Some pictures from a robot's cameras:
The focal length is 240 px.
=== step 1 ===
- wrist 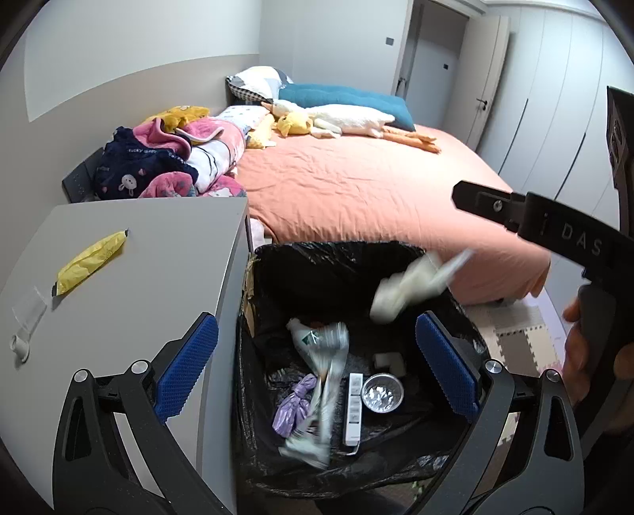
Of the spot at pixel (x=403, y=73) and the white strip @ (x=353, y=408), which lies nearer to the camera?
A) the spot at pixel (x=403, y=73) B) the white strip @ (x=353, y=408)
B
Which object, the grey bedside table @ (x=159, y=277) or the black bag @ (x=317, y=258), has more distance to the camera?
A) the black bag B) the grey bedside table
A
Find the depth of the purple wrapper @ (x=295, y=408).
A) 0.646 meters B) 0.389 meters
B
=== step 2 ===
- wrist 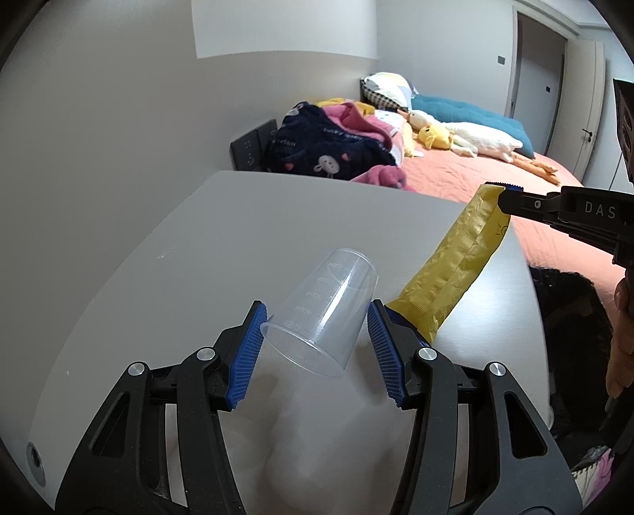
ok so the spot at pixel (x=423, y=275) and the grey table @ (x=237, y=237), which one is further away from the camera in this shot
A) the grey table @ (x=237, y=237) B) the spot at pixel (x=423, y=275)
A
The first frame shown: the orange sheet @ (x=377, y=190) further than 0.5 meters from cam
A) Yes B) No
A
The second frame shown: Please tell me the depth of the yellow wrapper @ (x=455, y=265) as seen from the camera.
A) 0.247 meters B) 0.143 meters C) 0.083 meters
B
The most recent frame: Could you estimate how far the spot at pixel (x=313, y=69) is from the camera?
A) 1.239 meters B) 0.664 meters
B
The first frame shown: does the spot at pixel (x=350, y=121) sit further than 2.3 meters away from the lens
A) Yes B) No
B
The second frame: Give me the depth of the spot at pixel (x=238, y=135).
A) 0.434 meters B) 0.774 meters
A
